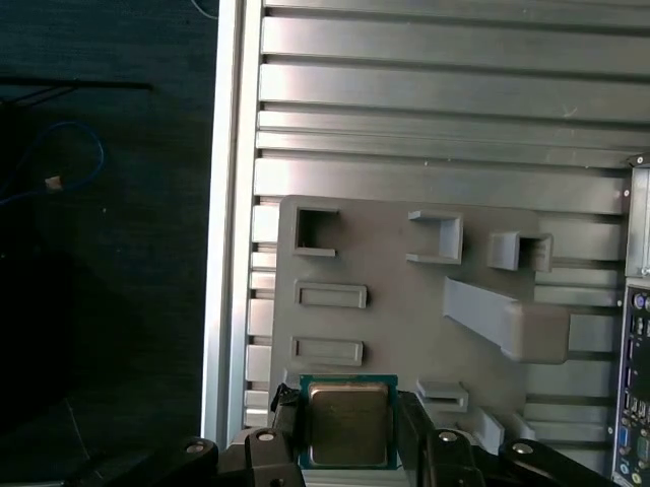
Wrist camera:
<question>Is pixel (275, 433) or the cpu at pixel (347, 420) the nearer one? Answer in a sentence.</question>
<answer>Weighing pixel (275, 433) against the cpu at pixel (347, 420) for camera distance, the nearer is pixel (275, 433).</answer>
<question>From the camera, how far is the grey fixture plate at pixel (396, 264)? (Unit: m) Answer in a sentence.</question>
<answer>The grey fixture plate at pixel (396, 264) has a depth from the camera of 0.336 metres.</answer>
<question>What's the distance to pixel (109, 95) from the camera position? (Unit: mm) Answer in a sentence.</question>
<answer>Seen from the camera, pixel (109, 95) lies at a depth of 1192 millimetres.</answer>
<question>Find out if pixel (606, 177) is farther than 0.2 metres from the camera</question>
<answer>Yes</answer>
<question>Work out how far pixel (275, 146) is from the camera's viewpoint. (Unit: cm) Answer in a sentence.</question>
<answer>Seen from the camera, pixel (275, 146) lies at a depth of 34.1 centimetres.</answer>
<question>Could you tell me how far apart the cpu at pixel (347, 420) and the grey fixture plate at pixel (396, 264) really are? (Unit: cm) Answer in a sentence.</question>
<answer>Between the cpu at pixel (347, 420) and the grey fixture plate at pixel (396, 264), the distance is 20.5 centimetres.</answer>
